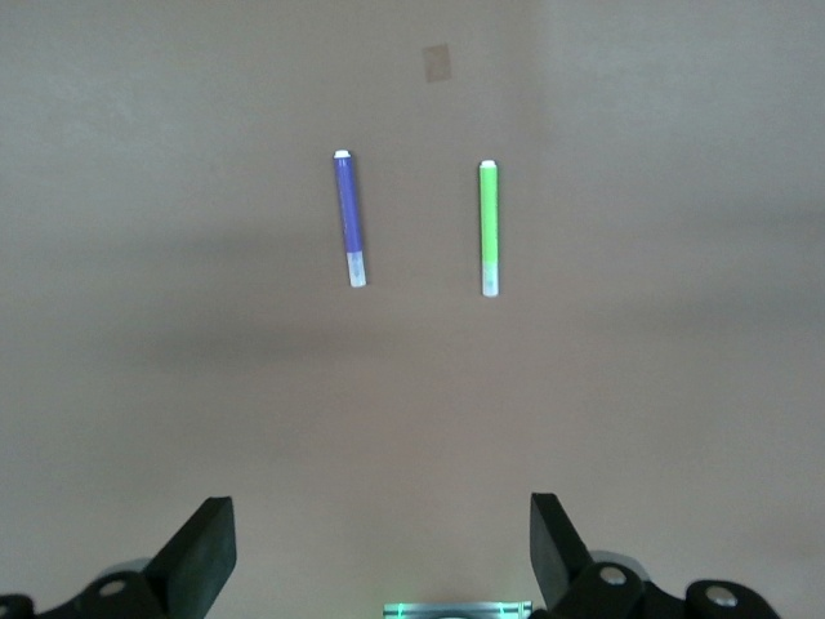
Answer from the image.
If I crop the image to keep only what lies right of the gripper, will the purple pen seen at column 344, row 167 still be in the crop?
no
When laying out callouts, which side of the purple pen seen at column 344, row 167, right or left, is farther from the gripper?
left
